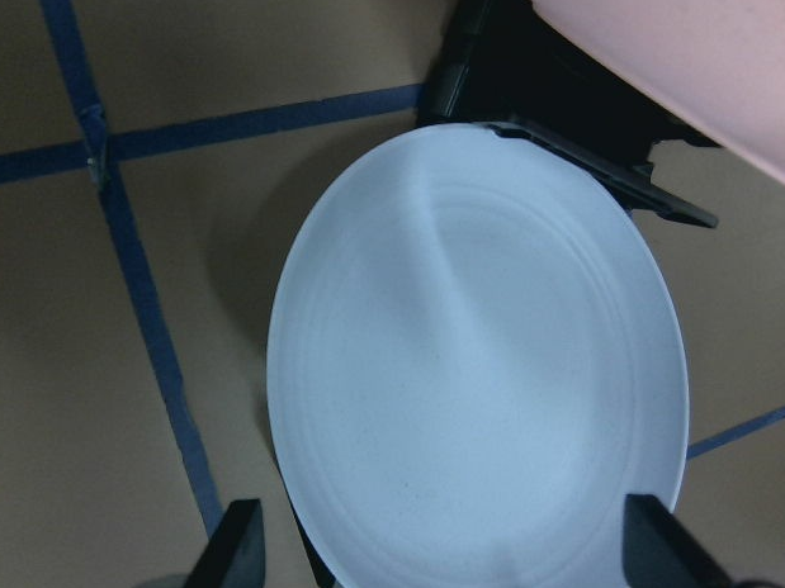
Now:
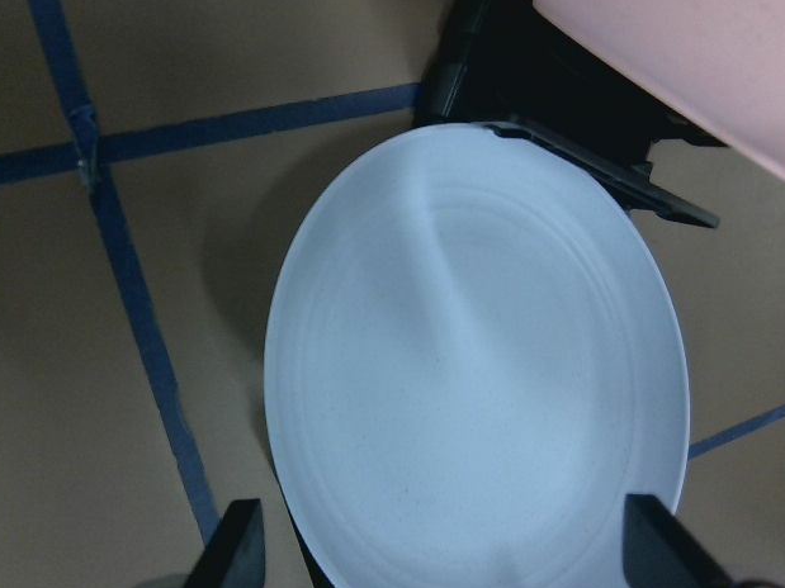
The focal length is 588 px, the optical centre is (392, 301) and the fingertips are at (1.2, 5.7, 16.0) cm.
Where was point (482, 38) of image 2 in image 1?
[484, 40]
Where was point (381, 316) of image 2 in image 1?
[379, 310]
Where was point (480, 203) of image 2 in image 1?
[481, 200]
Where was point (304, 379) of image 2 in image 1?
[303, 371]
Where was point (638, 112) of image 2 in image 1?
[636, 113]
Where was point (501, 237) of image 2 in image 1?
[502, 233]
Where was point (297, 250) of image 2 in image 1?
[299, 247]
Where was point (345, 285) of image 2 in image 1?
[347, 283]
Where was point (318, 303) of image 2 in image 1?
[320, 300]
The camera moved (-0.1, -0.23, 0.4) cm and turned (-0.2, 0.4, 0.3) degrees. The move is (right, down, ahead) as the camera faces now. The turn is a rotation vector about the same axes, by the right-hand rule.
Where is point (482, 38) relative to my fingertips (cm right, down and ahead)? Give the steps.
In image 1: (484, 40)
Lens distortion: small
With the camera's turn undone = (484, 40) rotated by (0.2, -0.4, -0.3) degrees = (479, 37)
Disparity in x = 479 - 482 = -3 px, too small to triangulate
Depth by eye ≈ 23.5 cm
Right of the camera = (x - centre x) * depth / focal length = (482 - 392) * 23.5 / 588 = 3.6 cm
Down from the camera = (y - centre y) * depth / focal length = (38 - 301) * 23.5 / 588 = -10.5 cm
From the fingertips = (right, down, depth) - fingertips = (3.6, -10.5, 23.5) - (1.2, 5.7, 16.0) = (2.4, -16.2, 7.5) cm
Would closing now pinch that exact spot? no
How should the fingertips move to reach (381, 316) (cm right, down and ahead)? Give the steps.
In image 1: (379, 310)
Lens distortion: small
With the camera's turn undone = (379, 310) rotated by (0.2, -0.4, -0.3) degrees = (375, 308)
Disparity in y = 308 - 316 = -8 px, too small to triangulate
Depth by eye ≈ 23.4 cm
Right of the camera = (x - centre x) * depth / focal length = (381 - 392) * 23.4 / 588 = -0.4 cm
Down from the camera = (y - centre y) * depth / focal length = (316 - 301) * 23.4 / 588 = 0.6 cm
From the fingertips = (right, down, depth) - fingertips = (-0.4, 0.6, 23.4) - (1.2, 5.7, 16.0) = (-1.6, -5.1, 7.4) cm
Would closing now pinch that exact spot? no
